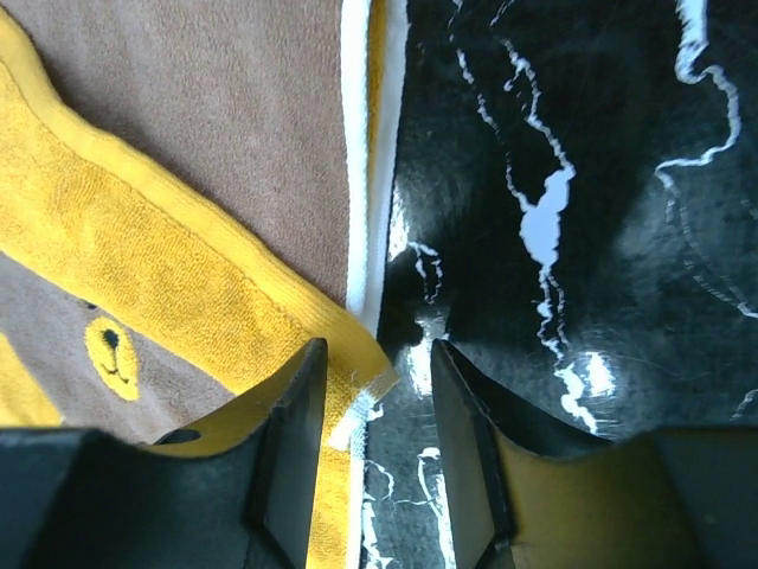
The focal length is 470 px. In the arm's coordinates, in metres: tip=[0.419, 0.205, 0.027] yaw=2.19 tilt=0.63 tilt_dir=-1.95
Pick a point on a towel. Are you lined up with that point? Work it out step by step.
Towel: at (148, 307)
Where the gripper would land, going straight down: (385, 341)
Error right in the image ≈ -0.096 m
Error up in the image ≈ 0.002 m
Image right, in the arm's axes = (cos(yaw), sin(yaw)) = (cos(2.19), sin(2.19)) = (-0.580, 0.814)
Image up, in the arm's axes = (-sin(yaw), cos(yaw)) = (-0.814, -0.580)
Move = error right × image right + error up × image up = -0.096 × (-0.580, 0.814) + 0.002 × (-0.814, -0.580) = (0.054, -0.079) m
Target = tip + move = (0.419, 0.205) + (0.054, -0.079) = (0.473, 0.126) m
Distance to move = √(0.054² + (-0.079)²) = 0.096 m
Lined up (within 0.02 m)? 0.096 ≥ 0.02, so no
